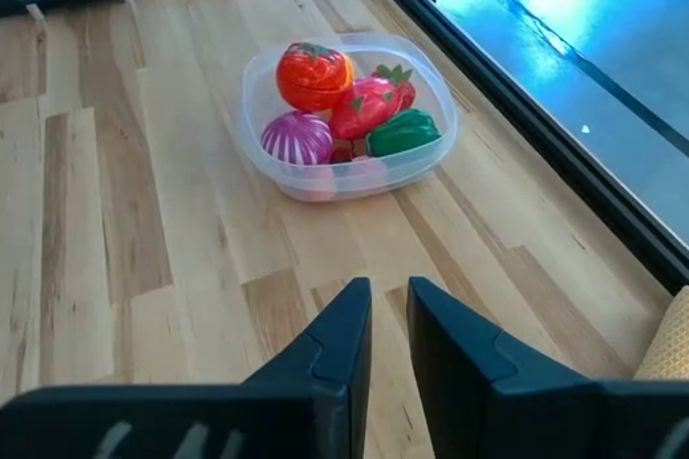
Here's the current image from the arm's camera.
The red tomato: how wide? It's about 58 mm across.
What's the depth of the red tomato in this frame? Maybe 332 mm.
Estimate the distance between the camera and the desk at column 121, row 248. Roughly 321 mm.
